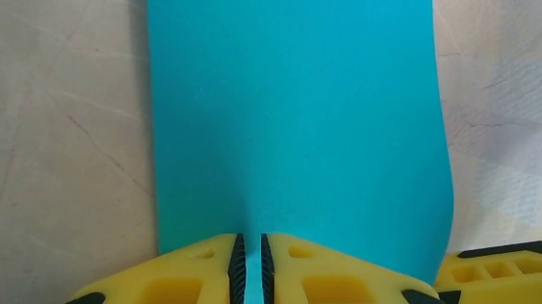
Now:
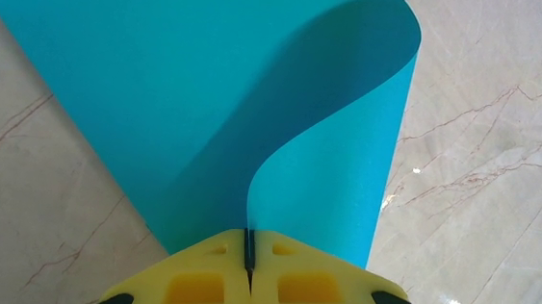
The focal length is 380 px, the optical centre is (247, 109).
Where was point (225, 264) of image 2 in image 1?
on the gripper
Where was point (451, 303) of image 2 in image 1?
out of view
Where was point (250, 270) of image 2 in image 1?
on the gripper
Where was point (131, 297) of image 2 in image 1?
on the gripper
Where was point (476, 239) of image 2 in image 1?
out of view
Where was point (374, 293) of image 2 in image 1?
on the gripper
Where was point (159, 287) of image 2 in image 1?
on the gripper
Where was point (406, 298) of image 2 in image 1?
on the gripper
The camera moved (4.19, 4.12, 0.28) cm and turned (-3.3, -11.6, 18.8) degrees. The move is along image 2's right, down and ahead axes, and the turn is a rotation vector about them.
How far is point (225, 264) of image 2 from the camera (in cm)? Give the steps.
Same point in image 1: it moves with the camera, so can't triangulate
Estimated depth ~ 7.2 cm
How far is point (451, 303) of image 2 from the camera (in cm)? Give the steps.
Same point in image 1: out of view, so can't triangulate
Estimated depth ~ 15.7 cm
